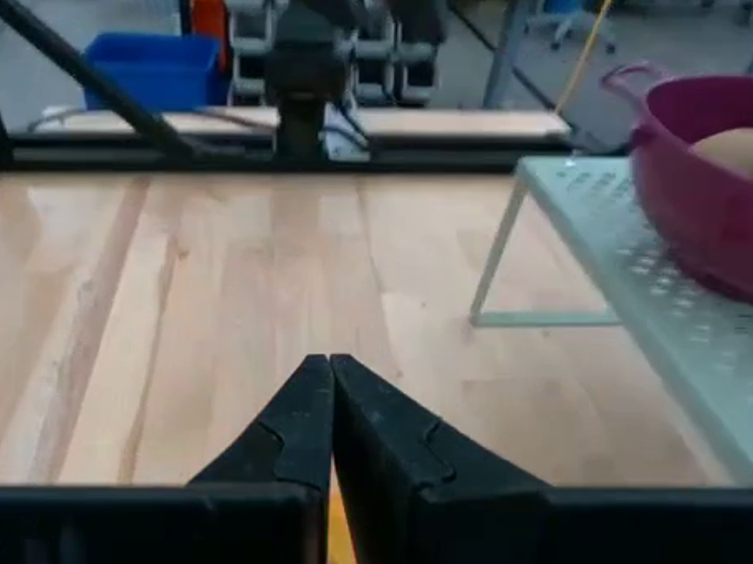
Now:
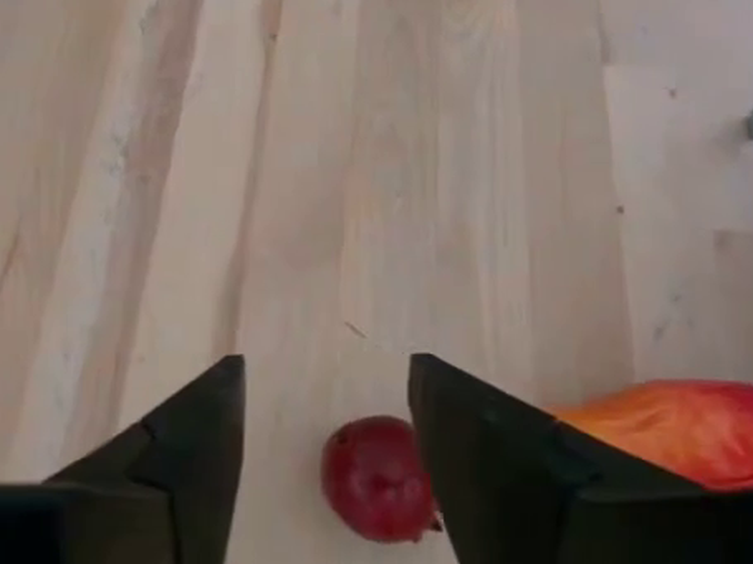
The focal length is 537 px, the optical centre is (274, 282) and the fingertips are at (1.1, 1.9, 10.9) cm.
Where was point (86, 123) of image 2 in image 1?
[33, 354]
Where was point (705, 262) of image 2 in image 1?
[457, 399]
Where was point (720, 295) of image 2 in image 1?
[471, 419]
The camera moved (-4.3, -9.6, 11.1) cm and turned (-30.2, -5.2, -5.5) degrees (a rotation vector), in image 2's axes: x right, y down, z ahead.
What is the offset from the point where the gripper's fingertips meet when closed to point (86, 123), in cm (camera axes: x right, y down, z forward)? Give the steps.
Match in image 1: (33, 354)
Lens distortion: small
With the camera's turn undone = (33, 354) rotated by (30.2, 5.2, 5.5) degrees = (81, 39)
Shift in y = 39 - 123 = -84 px
Pixels from centre = 39 - 282 = -243 px
Depth = (focal length × move down - pixels from centre × move ahead) / shift = (537 × (-9.6) - (-243) × 11.1) / (-84) = (-5155.2 - (-2697.3)) / (-84) = -2457.9 / (-84) = 29.3 cm
Right of the camera = (x - centre x) × depth / focal length = (86 - 274) × 29.3 / 537 = -10.3 cm
Down from the camera = (y - centre y) × depth / focal length = (123 - 282) × 29.3 / 537 = -8.7 cm
From the fingertips = (right, down, depth) - fingertips = (-10.3, -8.7, 29.3) - (1.1, 1.9, 10.9) = (-11.4, -10.6, 18.4) cm
Would closing now pinch that exact spot? no
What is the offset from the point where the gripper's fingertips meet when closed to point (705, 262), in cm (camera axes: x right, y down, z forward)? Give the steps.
Match in image 1: (457, 399)
Lens distortion: small
With the camera's turn undone = (457, 399) rotated by (30.2, 5.2, 5.5) degrees = (519, 129)
Shift in x = 519 - 705 = -186 px
Pixels from centre = 519 - 274 = 245 px
Depth = (focal length × move right - pixels from centre × move ahead) / shift = (537 × (-4.3) - 245 × 11.1) / (-186) = (-2309.1 - 2719.5) / (-186) = -5028.6 / (-186) = 27.0 cm
Right of the camera ≈ 22.0 cm
Down from the camera ≈ -1.1 cm
From the fingertips = (right, down, depth) - fingertips = (22.0, -1.1, 27.0) - (1.1, 1.9, 10.9) = (20.9, -3.0, 16.1) cm
Would closing now pinch that exact spot? no
